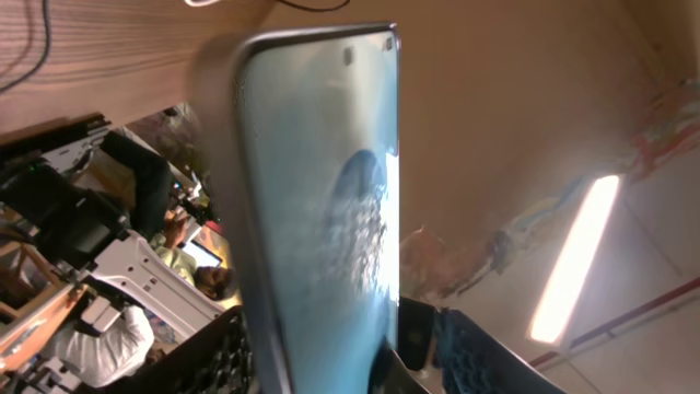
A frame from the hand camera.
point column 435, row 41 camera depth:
77.2 centimeters
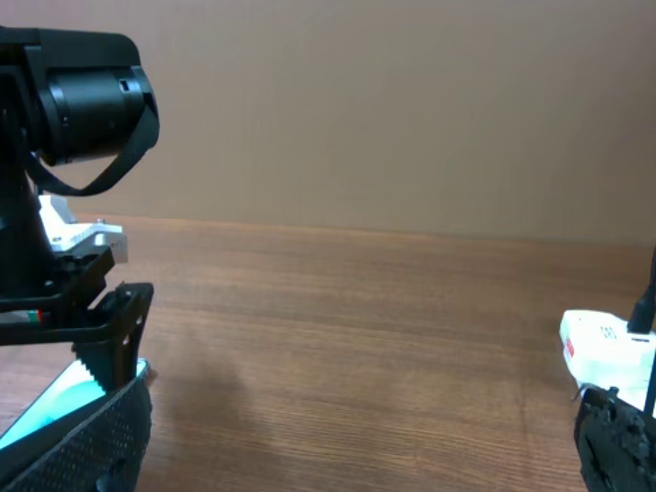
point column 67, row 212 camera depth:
33.5 centimeters
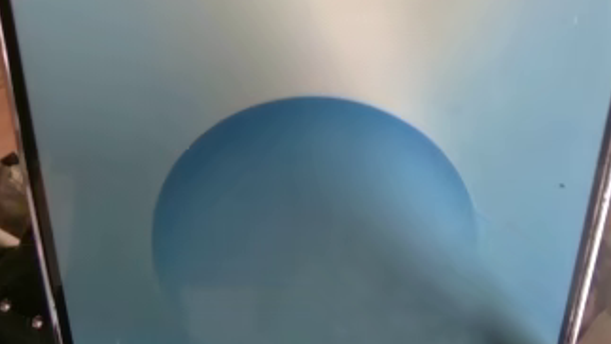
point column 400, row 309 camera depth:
7.7 centimeters
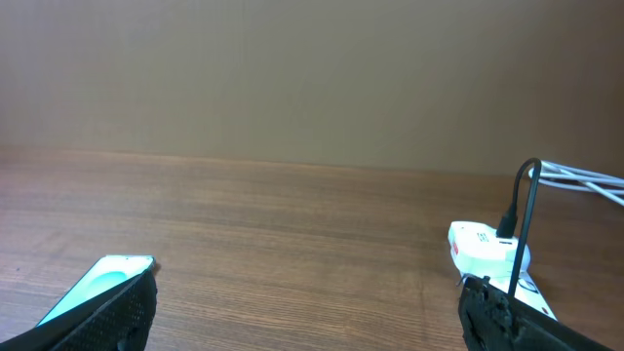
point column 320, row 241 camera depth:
41.9 centimeters
